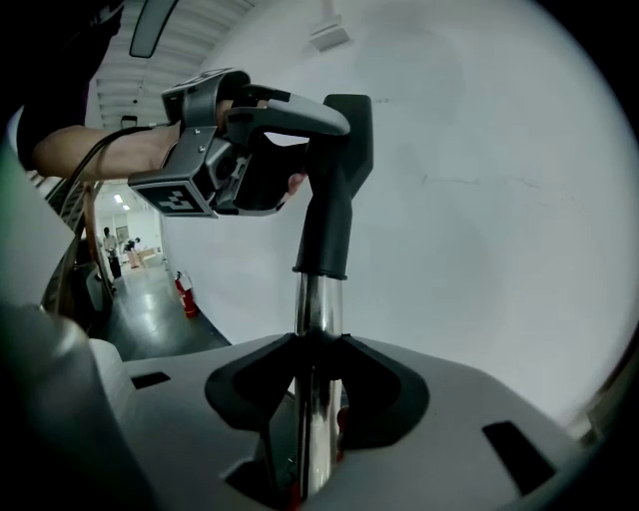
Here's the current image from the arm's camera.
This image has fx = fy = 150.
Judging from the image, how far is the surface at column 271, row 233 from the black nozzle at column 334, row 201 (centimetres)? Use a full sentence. The 3D distance between the surface at column 271, row 233 and the black nozzle at column 334, row 201 comes to 29cm.
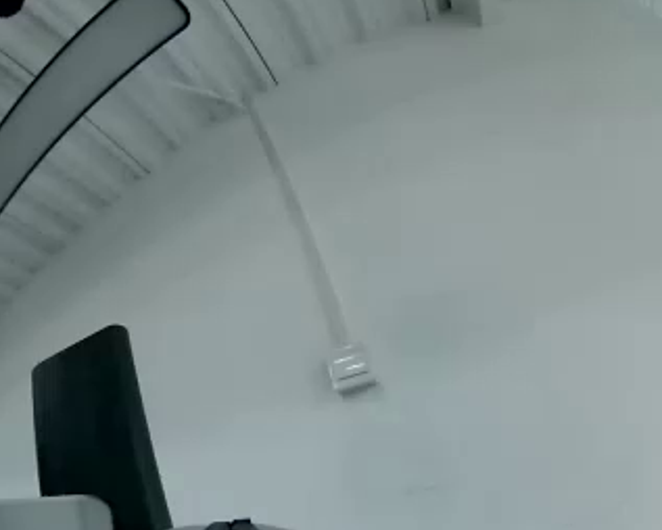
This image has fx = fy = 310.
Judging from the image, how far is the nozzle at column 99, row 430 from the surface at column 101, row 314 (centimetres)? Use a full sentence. The 3D distance between the nozzle at column 99, row 430 and the surface at column 101, row 314 comes to 121cm.
